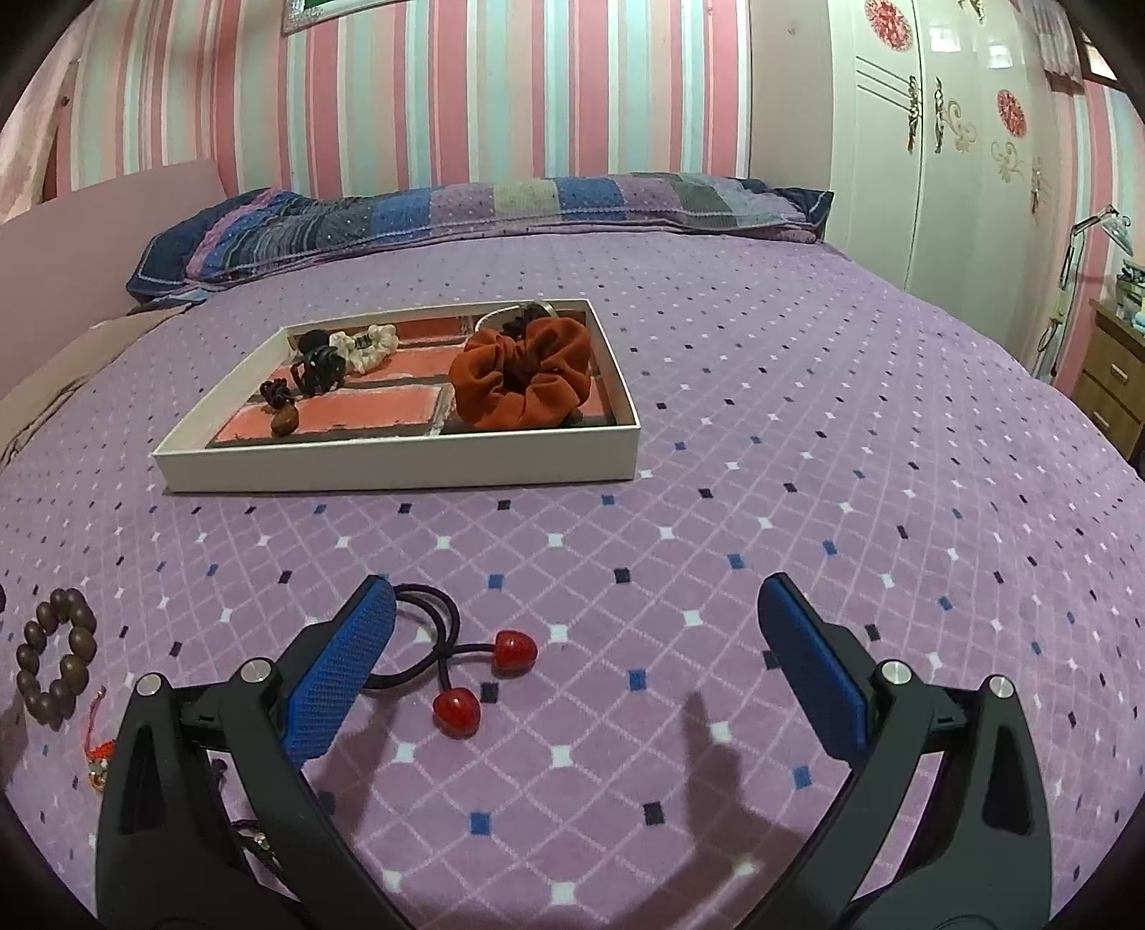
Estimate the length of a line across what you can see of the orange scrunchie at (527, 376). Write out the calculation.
Real size: about 8.6 cm
Edge pixels: (449, 379), (588, 369)
Apparent size = sqrt((588 - 449)^2 + (379 - 369)^2) = 139 px
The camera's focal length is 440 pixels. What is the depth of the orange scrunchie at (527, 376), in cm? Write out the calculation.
Depth = focal length * real size / apparent size = 440 * 8.6 / 139 = 27.2 cm
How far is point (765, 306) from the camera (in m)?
0.510
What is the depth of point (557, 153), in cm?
140.0
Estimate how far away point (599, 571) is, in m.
0.186
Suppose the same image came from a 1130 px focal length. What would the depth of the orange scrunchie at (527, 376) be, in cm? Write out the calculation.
Depth = focal length * real size / apparent size = 1130 * 8.6 / 139 = 69.9 cm
